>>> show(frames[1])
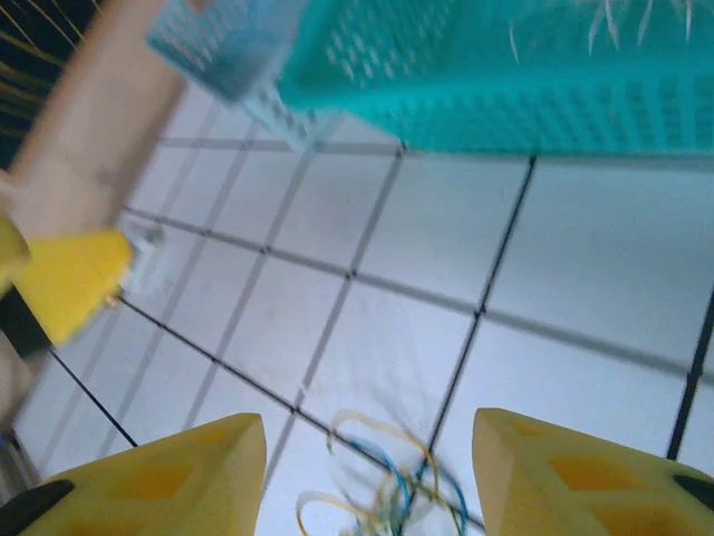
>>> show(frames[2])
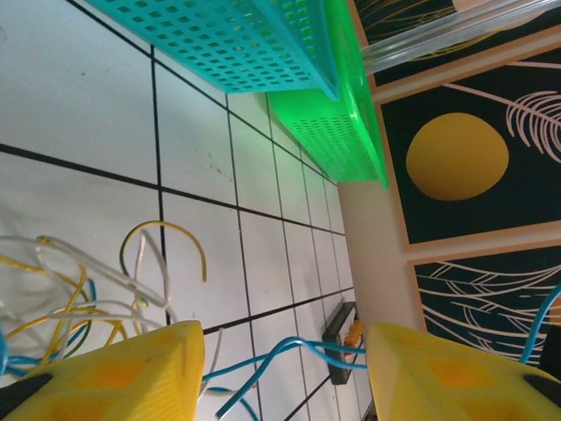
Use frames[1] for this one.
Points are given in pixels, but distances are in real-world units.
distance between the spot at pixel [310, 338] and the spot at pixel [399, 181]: 13 centimeters
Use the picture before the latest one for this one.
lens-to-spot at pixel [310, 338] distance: 31 centimeters
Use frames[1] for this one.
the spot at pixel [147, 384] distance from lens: 41 centimeters
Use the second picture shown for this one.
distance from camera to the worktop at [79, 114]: 19 centimeters
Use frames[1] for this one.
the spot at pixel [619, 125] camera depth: 20 centimeters
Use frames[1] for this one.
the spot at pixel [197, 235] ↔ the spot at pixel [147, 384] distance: 15 centimeters
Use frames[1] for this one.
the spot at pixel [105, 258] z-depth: 22 centimeters
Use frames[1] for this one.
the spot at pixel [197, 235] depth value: 45 centimeters
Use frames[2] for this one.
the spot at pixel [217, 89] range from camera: 33 centimeters
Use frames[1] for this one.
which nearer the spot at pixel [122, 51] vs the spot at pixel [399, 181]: the spot at pixel [399, 181]
